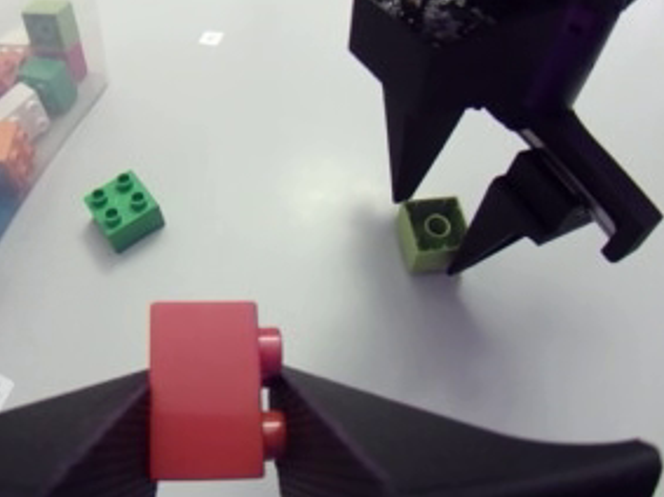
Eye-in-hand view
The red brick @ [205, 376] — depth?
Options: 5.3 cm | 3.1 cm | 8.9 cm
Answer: 8.9 cm
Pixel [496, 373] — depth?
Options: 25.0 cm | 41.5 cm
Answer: 25.0 cm
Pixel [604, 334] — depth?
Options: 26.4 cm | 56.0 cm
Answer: 26.4 cm
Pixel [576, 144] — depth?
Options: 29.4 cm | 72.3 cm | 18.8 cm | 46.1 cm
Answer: 18.8 cm
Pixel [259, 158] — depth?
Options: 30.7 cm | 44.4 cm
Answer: 30.7 cm
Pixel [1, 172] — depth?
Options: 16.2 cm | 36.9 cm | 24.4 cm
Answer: 24.4 cm
